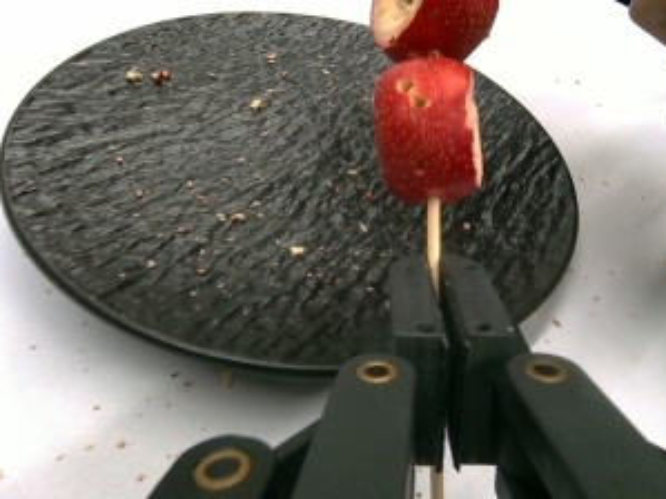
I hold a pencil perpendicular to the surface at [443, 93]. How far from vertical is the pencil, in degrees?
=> 35 degrees
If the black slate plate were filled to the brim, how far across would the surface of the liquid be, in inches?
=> 7.5 inches
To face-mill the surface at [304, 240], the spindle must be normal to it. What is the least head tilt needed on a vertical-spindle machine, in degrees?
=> 4 degrees
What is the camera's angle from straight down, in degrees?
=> 43 degrees
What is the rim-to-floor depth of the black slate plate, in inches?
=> 0.6 inches
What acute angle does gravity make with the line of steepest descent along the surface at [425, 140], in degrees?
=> 28 degrees
